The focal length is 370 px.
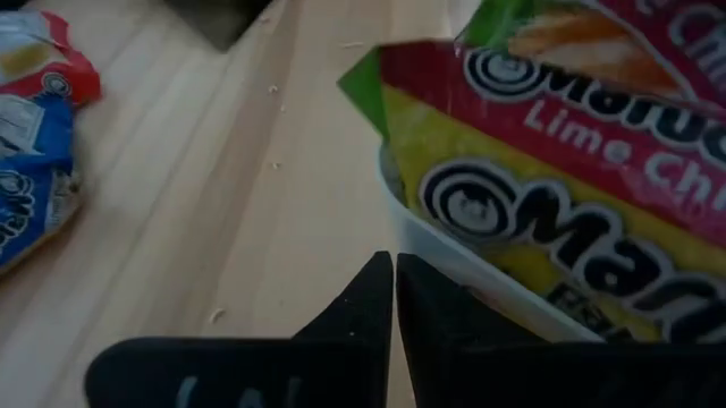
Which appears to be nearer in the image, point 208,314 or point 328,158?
point 208,314

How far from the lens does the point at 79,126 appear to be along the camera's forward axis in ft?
0.78

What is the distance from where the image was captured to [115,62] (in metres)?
0.28

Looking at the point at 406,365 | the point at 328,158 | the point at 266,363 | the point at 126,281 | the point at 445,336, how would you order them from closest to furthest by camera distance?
the point at 266,363 → the point at 445,336 → the point at 406,365 → the point at 126,281 → the point at 328,158

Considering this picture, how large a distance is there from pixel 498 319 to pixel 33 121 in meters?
0.26

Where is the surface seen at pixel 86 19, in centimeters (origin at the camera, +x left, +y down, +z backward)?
(24.7, -16.6, -32.1)

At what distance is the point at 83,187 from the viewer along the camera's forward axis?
20.5 cm

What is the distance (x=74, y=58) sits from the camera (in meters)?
0.25

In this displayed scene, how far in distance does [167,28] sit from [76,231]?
204 mm

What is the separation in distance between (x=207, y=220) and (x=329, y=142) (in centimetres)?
8.1

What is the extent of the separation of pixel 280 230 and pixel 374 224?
1.86 inches

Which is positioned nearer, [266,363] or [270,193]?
[266,363]

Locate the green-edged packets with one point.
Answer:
(567, 170)

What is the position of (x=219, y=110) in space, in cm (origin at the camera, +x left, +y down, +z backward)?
(9.6, -6.4, -24.0)

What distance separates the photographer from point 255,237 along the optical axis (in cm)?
18.2

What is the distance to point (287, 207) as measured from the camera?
192mm

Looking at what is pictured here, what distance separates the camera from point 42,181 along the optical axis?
17.2cm

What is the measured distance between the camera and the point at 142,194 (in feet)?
0.66
